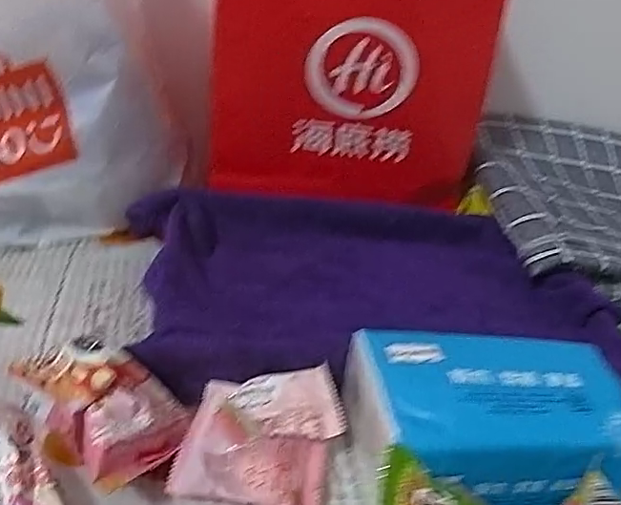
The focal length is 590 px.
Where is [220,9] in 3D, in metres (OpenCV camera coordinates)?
(-0.063, -0.191, 0.420)

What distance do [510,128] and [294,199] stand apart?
0.909 feet

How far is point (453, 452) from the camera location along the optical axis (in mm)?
240

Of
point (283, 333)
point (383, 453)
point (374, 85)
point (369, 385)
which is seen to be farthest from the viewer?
point (374, 85)

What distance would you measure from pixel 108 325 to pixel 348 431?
0.177 m

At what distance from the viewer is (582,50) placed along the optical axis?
1.961 ft

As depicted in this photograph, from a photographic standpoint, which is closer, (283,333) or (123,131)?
(283,333)

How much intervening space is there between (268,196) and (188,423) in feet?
0.838

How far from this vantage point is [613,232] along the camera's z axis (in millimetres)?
525

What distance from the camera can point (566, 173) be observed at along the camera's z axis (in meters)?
0.601

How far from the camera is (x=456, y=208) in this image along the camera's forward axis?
21.51 inches

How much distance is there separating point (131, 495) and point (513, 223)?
389mm

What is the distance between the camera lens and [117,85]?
0.409 meters

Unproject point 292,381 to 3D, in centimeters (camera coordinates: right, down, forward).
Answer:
(-1.0, 6.9, 30.8)

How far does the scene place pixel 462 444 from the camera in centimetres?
24.1

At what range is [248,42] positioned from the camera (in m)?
0.439

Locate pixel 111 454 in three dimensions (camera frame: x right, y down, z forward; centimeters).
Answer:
(-8.8, 8.6, 23.5)

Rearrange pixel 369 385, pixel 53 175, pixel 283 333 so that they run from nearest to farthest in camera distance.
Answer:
pixel 369 385 < pixel 283 333 < pixel 53 175

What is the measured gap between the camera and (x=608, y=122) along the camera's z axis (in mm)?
647

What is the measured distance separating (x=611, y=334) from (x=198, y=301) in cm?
30.4

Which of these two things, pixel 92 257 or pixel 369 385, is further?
pixel 92 257

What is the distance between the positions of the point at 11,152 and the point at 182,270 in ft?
0.567

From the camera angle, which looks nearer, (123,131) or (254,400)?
(254,400)
